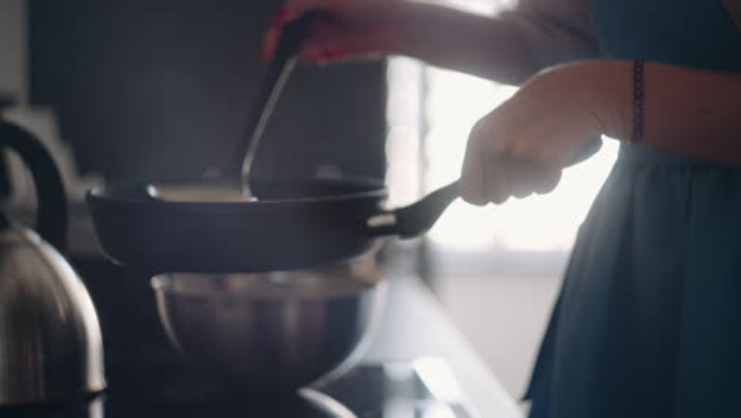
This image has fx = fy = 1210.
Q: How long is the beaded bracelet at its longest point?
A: At its longest, the beaded bracelet measures roughly 63 millimetres.
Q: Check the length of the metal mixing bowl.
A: The physical length of the metal mixing bowl comes to roughly 182 millimetres.
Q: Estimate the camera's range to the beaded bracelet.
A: The beaded bracelet appears at a camera distance of 930 millimetres.
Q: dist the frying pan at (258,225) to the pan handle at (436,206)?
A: The 3D distance between the frying pan at (258,225) and the pan handle at (436,206) comes to 150 millimetres.
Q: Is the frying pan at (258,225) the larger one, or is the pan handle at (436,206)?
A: Going by longest dimension, the larger of the frying pan at (258,225) and the pan handle at (436,206) is the frying pan.
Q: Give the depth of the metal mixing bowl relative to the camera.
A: The distance between the lens and the metal mixing bowl is 1029 millimetres.
